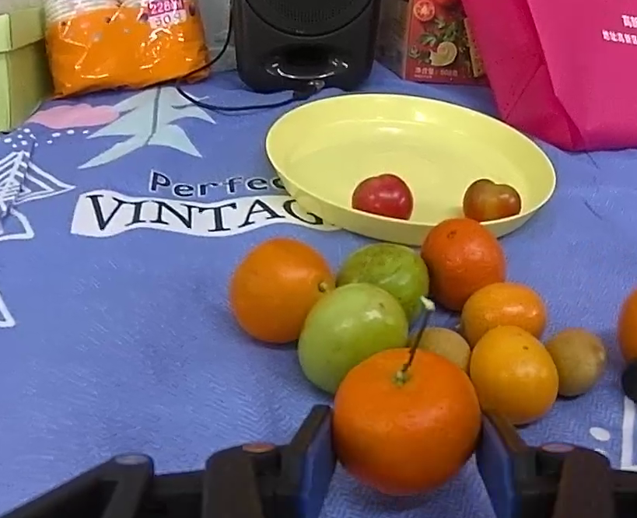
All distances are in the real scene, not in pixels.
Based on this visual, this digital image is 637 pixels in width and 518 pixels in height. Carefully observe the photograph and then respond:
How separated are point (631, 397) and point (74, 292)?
242 mm

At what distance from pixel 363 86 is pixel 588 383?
1.245ft

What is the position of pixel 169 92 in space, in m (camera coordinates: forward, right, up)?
(0.479, -0.131, 0.143)

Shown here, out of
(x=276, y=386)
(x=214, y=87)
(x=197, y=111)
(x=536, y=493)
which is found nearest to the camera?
(x=536, y=493)

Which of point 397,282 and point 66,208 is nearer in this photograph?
point 397,282

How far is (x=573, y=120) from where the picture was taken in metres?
0.395

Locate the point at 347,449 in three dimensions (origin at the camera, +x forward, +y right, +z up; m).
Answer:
(0.136, 0.006, -0.047)

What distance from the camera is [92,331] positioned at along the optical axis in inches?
9.02

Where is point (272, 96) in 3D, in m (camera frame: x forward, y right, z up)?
(0.484, -0.042, 0.138)

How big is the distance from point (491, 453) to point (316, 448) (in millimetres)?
40

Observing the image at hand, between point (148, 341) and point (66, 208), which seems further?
point (66, 208)

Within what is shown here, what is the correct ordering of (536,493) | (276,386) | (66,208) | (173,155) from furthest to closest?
(173,155) > (66,208) > (276,386) > (536,493)

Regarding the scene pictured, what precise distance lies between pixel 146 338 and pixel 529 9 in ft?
1.151

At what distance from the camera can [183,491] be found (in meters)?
0.095

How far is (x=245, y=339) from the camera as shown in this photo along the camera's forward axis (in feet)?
0.766

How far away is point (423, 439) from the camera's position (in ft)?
0.423

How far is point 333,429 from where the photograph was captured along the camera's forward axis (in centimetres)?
13.8

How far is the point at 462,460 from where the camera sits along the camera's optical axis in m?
0.134

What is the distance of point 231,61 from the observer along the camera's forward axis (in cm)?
56.6

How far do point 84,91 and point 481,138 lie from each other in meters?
0.341

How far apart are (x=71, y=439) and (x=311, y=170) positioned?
0.746 ft

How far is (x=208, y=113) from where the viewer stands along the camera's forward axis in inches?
17.09

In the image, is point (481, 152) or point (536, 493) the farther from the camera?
point (481, 152)
